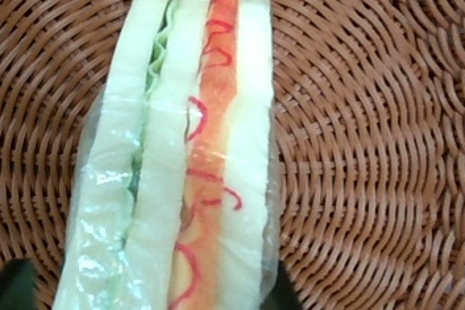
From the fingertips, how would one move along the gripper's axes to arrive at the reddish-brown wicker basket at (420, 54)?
To get to the reddish-brown wicker basket at (420, 54): 10.9 cm to the right, 6.8 cm up and 6.0 cm forward.

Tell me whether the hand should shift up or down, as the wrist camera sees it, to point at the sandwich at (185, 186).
Go up.

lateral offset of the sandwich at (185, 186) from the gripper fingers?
It comes to 1.1 cm to the right.

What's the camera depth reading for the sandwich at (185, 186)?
It's 13.6 cm away.

